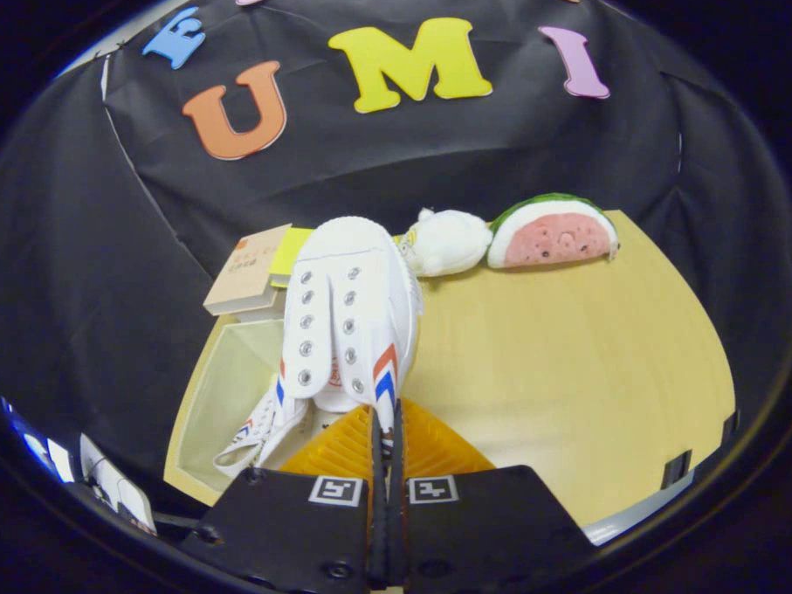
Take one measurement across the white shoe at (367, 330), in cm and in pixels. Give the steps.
True size ≈ 7.5 cm
Edge pixels: (286, 310), (415, 342)
Apparent size = √((415 - 286)² + (342 - 310)²) = 133 px
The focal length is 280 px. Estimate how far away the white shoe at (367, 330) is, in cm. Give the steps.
Distance = focal length · true size / apparent size = 280 · 7.5 / 133 = 15.8 cm
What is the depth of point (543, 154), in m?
0.570
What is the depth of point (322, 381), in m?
0.129
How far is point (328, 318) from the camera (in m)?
0.145
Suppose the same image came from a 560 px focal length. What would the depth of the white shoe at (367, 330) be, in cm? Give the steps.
Distance = focal length · true size / apparent size = 560 · 7.5 / 133 = 31.6 cm
